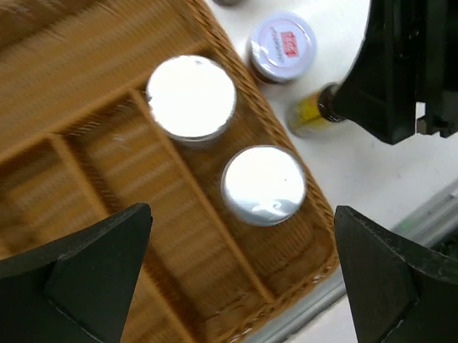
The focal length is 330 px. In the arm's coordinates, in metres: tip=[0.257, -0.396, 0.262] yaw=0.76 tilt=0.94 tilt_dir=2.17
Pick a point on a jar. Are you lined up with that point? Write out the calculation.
Jar: at (282, 40)
Where the gripper would land if lowered vertically: (211, 199)
Error right in the image: about 0.061 m
Error up in the image: about 0.145 m
Image right, in the arm's axes = (cos(yaw), sin(yaw)) = (cos(0.76), sin(0.76)) = (0.725, 0.689)
Image up, in the arm's axes = (-sin(yaw), cos(yaw)) = (-0.689, 0.725)
Move = error right * image right + error up * image up = 0.061 * (0.725, 0.689) + 0.145 * (-0.689, 0.725) = (-0.056, 0.147) m
New position = tip + move = (0.257, -0.396) + (-0.056, 0.147) = (0.201, -0.249) m
Length of the move = sqrt((-0.056)^2 + 0.147^2) = 0.157 m
Lined up (within 0.02 m)? 0.157 >= 0.02, so no
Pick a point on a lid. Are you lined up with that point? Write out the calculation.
Lid: at (263, 179)
Where the gripper would land if lowered vertically: (211, 199)
Error right in the image: about 0.030 m
Error up in the image: about 0.017 m
Image right, in the arm's axes = (cos(yaw), sin(yaw)) = (cos(0.76), sin(0.76)) = (0.725, 0.689)
Image up, in the arm's axes = (-sin(yaw), cos(yaw)) = (-0.689, 0.725)
Move = error right * image right + error up * image up = 0.030 * (0.725, 0.689) + 0.017 * (-0.689, 0.725) = (0.010, 0.033) m
New position = tip + move = (0.257, -0.396) + (0.010, 0.033) = (0.267, -0.363) m
Length of the move = sqrt(0.010^2 + 0.033^2) = 0.034 m
Lined up (within 0.02 m)? 0.034 >= 0.02, so no
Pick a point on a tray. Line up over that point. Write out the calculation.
Tray: at (79, 37)
Where the gripper would land if lowered vertically: (211, 199)
Error right in the image: about -0.139 m
Error up in the image: about 0.175 m
Image right, in the arm's axes = (cos(yaw), sin(yaw)) = (cos(0.76), sin(0.76)) = (0.725, 0.689)
Image up, in the arm's axes = (-sin(yaw), cos(yaw)) = (-0.689, 0.725)
Move = error right * image right + error up * image up = -0.139 * (0.725, 0.689) + 0.175 * (-0.689, 0.725) = (-0.221, 0.031) m
New position = tip + move = (0.257, -0.396) + (-0.221, 0.031) = (0.036, -0.365) m
Length of the move = sqrt((-0.221)^2 + 0.031^2) = 0.223 m
Already lined up (within 0.02 m)? 0.223 >= 0.02, so no
